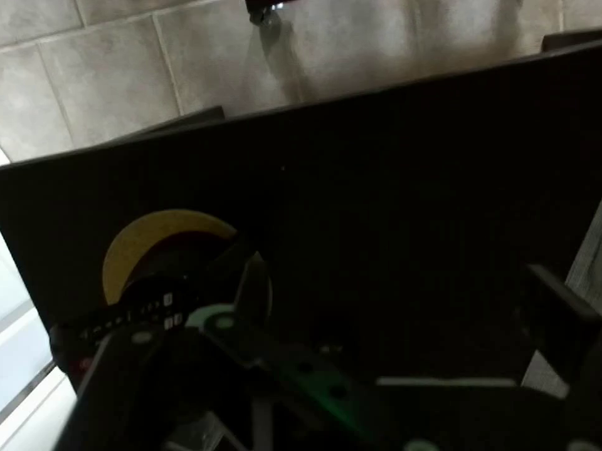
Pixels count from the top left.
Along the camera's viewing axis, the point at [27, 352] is 108.5 centimeters out.
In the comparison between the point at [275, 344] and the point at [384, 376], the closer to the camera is the point at [275, 344].
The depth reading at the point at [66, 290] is 51.3 centimeters.
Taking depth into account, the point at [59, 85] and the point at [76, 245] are 86.2 centimeters apart.
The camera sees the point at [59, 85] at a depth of 117.1 centimeters.
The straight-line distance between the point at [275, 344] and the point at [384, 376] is 44.7 centimeters.
